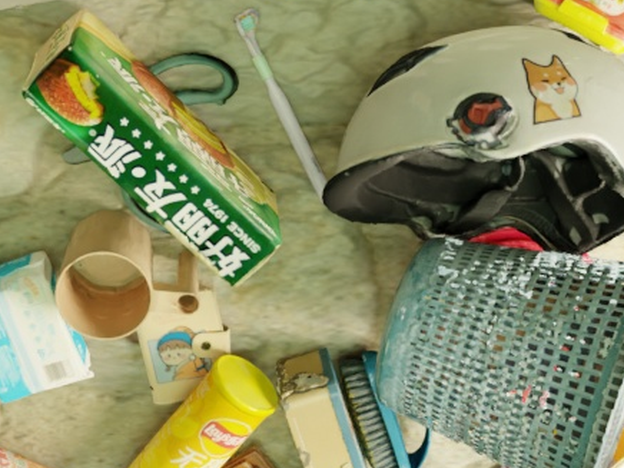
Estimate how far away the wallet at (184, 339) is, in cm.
124.3
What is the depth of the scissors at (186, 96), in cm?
115.6
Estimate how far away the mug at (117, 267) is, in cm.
116.3
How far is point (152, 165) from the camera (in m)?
1.052
